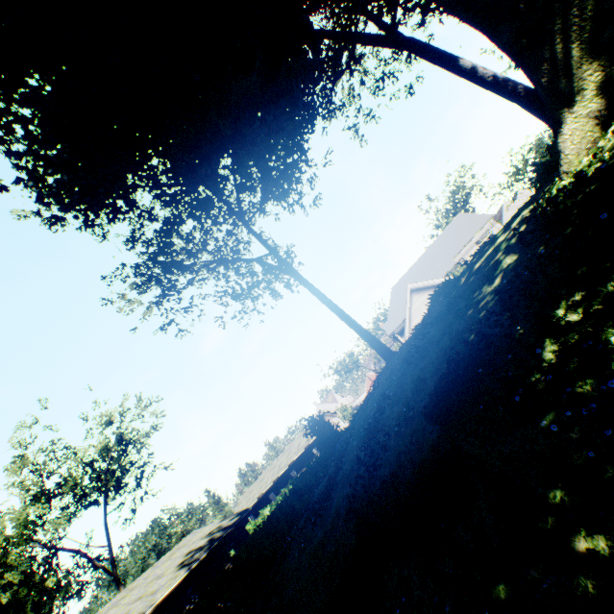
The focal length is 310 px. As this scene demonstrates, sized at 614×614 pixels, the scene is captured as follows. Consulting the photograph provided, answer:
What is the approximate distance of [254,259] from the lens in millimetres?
19750

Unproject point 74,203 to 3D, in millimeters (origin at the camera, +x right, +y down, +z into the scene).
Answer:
(-8477, -3774, 11248)

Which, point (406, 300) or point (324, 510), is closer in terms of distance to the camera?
point (324, 510)

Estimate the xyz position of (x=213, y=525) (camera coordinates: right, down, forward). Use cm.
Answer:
(-834, 1959, 2754)

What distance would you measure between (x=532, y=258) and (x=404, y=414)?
4.40 m

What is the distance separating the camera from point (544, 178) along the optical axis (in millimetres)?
9213

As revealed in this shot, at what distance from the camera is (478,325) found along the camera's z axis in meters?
6.50

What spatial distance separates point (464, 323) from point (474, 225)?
42.7m

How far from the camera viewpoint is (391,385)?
394 inches

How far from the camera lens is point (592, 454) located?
3.07 meters

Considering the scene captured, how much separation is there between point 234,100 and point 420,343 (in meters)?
15.4

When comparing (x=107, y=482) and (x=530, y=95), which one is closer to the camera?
(x=530, y=95)

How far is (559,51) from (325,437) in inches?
902

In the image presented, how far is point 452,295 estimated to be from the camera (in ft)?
30.4

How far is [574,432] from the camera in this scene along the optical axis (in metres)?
3.38

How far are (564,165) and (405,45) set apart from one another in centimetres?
1108

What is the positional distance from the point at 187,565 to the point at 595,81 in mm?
29513

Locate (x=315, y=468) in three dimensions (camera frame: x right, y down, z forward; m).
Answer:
(0.68, 12.46, 23.65)

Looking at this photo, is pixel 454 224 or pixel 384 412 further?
pixel 454 224

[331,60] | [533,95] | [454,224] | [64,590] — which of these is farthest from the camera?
[454,224]

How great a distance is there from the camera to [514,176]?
65.1m

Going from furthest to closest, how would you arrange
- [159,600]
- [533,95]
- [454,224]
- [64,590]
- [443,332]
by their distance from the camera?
[454,224], [64,590], [159,600], [533,95], [443,332]

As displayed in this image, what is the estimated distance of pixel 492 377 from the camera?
5064 millimetres
